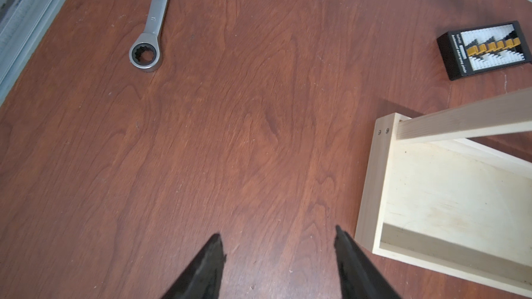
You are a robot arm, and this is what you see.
For the arm to point straight at the steel wrench, its up/down shift in the gripper's own frame is 5.2 centimeters up.
To grasp the black connector board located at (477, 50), the jaws have to slide right.
To bring the jaws onto the black connector board vertically in the wrist view, the gripper should travel 4.8 centimeters up.
Relative to my fingers, the steel wrench is on my left.
